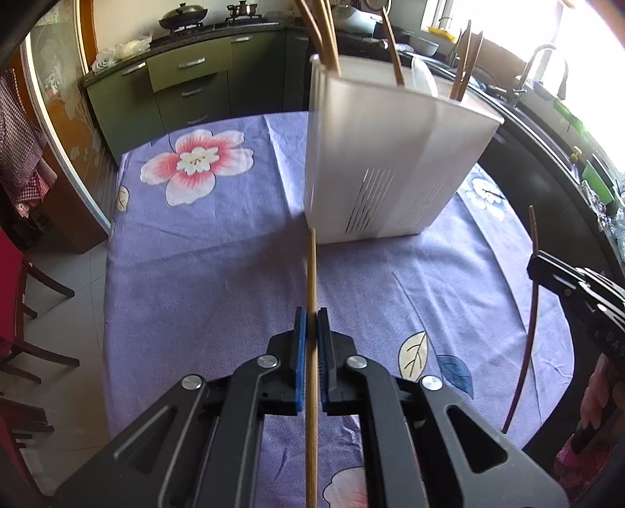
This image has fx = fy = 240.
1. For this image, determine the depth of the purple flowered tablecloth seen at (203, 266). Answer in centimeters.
20.7 centimeters, roughly.
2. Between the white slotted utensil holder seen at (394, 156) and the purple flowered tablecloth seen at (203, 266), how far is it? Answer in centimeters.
~18.3 centimeters
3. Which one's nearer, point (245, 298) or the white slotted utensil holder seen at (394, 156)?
I'd say the white slotted utensil holder seen at (394, 156).
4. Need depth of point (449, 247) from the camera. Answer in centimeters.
24.4 centimeters.
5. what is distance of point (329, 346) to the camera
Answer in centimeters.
Point (329, 346) sits about 8.7 centimeters away.
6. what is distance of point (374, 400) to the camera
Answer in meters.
Depth: 0.061 meters.
